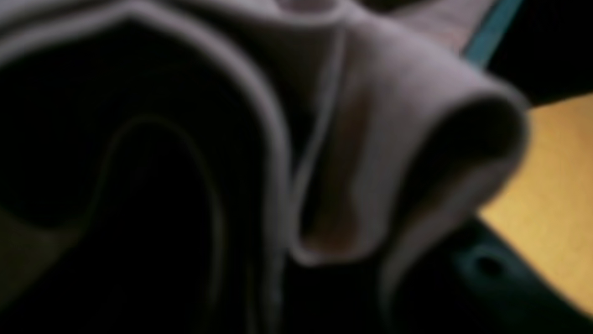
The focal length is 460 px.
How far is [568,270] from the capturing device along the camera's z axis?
4.525ft

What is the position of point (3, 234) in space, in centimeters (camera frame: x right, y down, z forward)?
(-8.5, 1.9, 13.5)

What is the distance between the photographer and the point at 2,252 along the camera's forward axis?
13.5cm

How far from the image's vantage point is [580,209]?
144.0cm

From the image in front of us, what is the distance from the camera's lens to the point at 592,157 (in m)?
1.50

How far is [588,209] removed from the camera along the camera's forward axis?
145.6 cm

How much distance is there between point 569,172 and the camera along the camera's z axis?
1.44 metres

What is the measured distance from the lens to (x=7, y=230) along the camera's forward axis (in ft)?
0.45

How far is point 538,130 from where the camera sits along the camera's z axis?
1409 millimetres

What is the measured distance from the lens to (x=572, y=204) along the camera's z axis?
1.43 m
